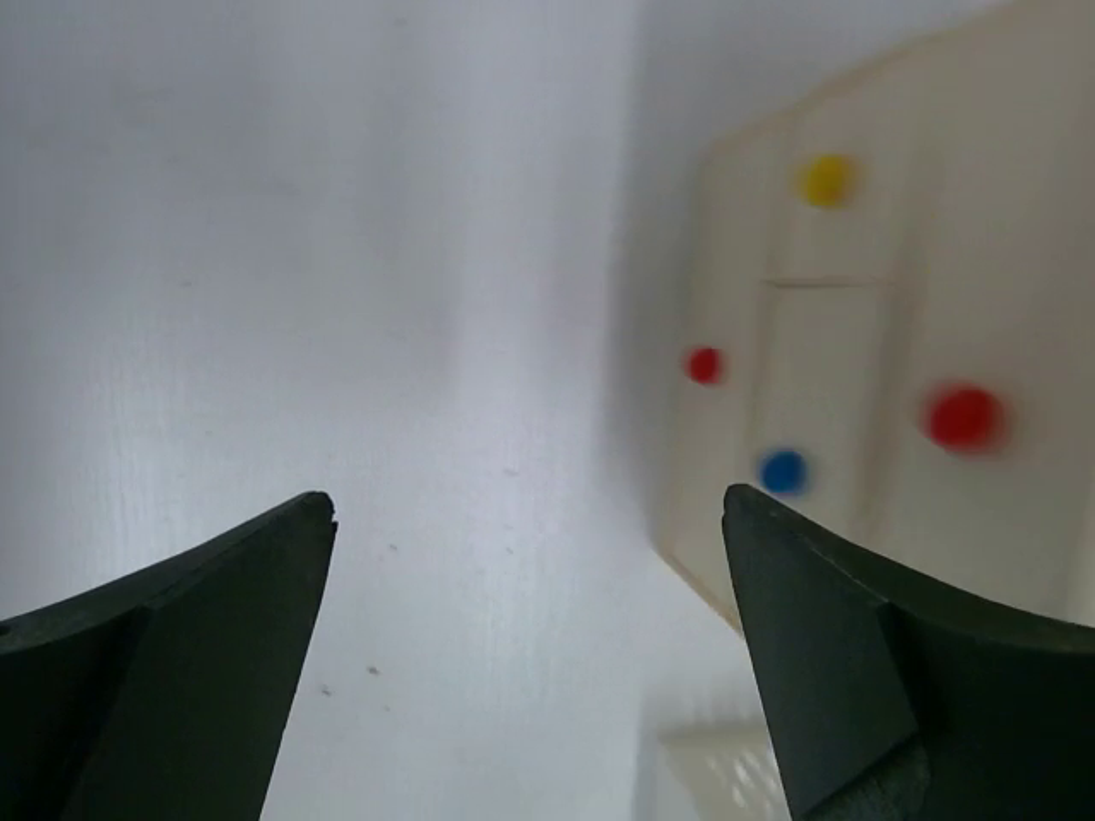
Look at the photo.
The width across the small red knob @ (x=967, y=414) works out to 0.8 in.
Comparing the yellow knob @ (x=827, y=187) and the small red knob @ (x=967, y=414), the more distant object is the yellow knob.
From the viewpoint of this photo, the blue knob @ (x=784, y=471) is 10.3 in away.
